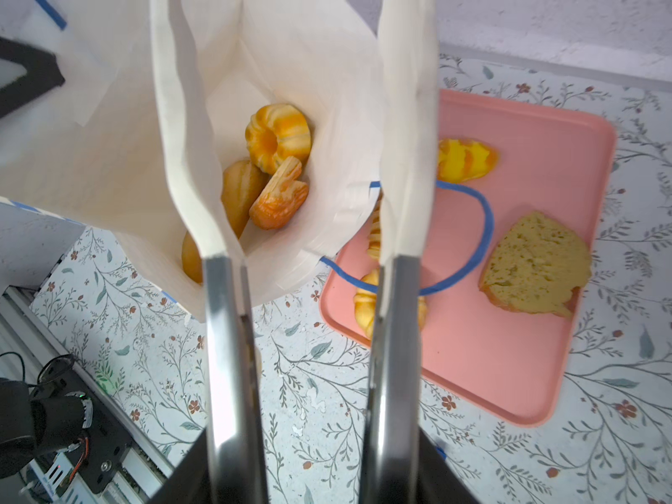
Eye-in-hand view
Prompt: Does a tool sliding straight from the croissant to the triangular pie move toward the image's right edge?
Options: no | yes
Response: no

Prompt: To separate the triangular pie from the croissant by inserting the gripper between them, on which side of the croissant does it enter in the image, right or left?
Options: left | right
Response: left

